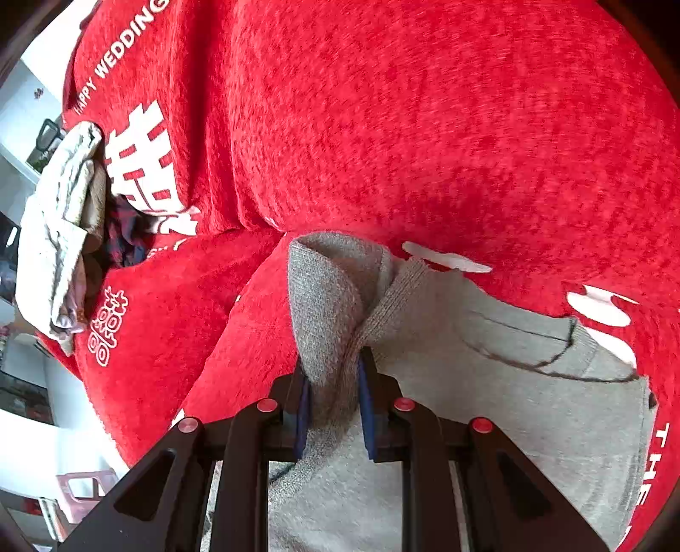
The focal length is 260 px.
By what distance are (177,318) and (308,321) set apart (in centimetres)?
31.9

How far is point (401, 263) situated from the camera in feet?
0.469

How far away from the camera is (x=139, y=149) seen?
30.1cm

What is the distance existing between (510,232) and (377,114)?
0.129m

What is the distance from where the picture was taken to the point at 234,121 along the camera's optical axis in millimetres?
216

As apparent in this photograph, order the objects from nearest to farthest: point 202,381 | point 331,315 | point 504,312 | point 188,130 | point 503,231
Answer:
1. point 331,315
2. point 503,231
3. point 504,312
4. point 188,130
5. point 202,381

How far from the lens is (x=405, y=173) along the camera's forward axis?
16.7 centimetres

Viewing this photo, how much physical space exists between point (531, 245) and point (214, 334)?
0.381 metres

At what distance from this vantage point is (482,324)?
0.675 feet

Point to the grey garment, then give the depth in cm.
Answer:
(531, 408), 15.0 cm

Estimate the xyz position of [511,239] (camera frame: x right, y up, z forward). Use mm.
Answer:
(139, 39, 167)

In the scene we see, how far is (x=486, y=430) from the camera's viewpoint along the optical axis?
0.198ft

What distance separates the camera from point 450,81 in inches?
3.99

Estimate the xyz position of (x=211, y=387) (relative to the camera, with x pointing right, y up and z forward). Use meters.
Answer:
(-0.147, -0.117, 0.274)

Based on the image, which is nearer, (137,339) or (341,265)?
(341,265)

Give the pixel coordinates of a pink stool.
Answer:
(85,493)

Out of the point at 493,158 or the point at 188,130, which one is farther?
the point at 188,130

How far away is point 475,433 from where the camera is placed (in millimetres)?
61

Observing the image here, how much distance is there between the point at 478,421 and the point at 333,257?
0.103 meters
